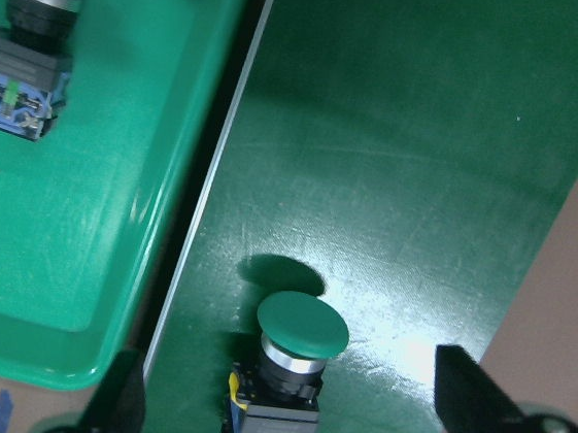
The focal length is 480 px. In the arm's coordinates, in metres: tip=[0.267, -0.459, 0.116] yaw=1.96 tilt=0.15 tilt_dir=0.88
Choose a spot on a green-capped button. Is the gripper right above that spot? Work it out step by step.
Green-capped button: pixel (300, 322)
Where the gripper would land: (270, 295)
Gap right in the picture ~ 0.011 m
Gap up in the picture ~ -0.009 m
Picture right, in the arm's axes = (cos(yaw), sin(yaw)) = (cos(1.96), sin(1.96)) = (-0.379, 0.925)
Picture up, in the arm's axes = (-sin(yaw), cos(yaw)) = (-0.925, -0.379)
Move = gap right * picture right + gap up * picture up = 0.011 * (-0.379, 0.925) + (-0.009) * (-0.925, -0.379) = (0.004, 0.014) m
Target = tip + move = (0.267, -0.459) + (0.004, 0.014) = (0.271, -0.445) m
Length of the move = sqrt(0.004**2 + 0.014**2) = 0.015 m
Lined up (within 0.02 m)? 0.015 < 0.02, so yes
